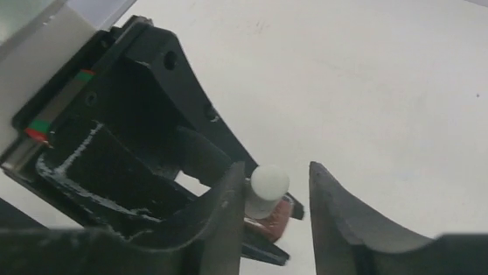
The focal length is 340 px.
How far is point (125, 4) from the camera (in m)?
0.711
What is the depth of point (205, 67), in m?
0.610
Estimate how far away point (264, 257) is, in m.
0.173
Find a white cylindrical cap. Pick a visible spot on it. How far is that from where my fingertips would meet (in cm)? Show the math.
Where the fingertips would meet: pixel (277, 171), depth ≈ 14.9 cm
White cylindrical cap: pixel (268, 179), depth ≈ 13.8 cm
Forward = object depth - fingertip depth = 13.8 - 14.9 = -1.1 cm
Right of the fingertips ≈ -0.3 cm
Down from the fingertips ≈ 0.2 cm
Straight-line distance = √(forward² + right² + down²) = √((-1.1)² + (-0.3)² + 0.2²) = 1.2 cm
